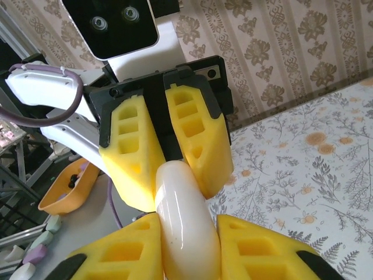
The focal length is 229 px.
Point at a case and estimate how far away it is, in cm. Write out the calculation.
Position in the image: (184, 225)
Endpoints: (160, 224), (212, 218)
Apparent size = sqrt((212 - 160)^2 + (224 - 218)^2) = 52 px
True size: about 1.8 cm
Distance = focal length * true size / apparent size = 229 * 1.8 / 52 = 7.9 cm
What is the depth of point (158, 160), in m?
0.116
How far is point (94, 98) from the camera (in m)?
0.156
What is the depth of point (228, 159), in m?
0.109
